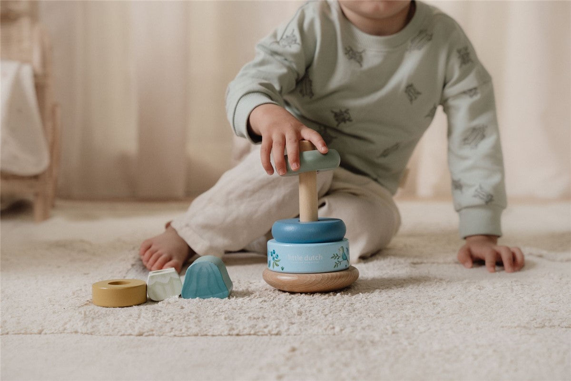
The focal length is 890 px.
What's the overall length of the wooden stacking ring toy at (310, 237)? Around 6.7 inches.
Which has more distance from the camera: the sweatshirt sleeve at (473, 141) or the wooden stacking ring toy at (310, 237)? The sweatshirt sleeve.
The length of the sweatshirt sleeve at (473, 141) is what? Around 12.4 inches.
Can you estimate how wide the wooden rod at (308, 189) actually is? Around 0.8 inches.
